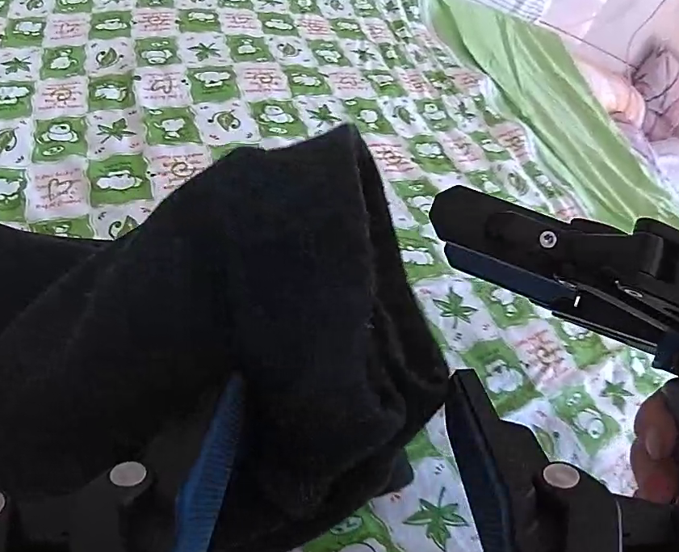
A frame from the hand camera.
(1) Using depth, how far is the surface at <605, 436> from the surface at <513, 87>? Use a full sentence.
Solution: A straight line from the surface at <605, 436> to the surface at <513, 87> would be 17.3 inches long.
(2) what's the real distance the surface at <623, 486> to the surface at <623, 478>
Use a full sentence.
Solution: distance from the surface at <623, 486> to the surface at <623, 478> is roughly 0.2 inches
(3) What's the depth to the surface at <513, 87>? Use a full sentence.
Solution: The estimated depth of the surface at <513, 87> from the camera is 21.5 inches.
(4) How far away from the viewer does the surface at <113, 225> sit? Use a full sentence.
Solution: Relative to the camera, the surface at <113, 225> sits at a depth of 9.9 inches.
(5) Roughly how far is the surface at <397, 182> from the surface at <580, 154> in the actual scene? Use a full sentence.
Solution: The surface at <397, 182> and the surface at <580, 154> sit about 11.3 inches from each other.
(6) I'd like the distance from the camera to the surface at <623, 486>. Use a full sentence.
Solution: The surface at <623, 486> lies at roughly 9.5 inches from the camera.
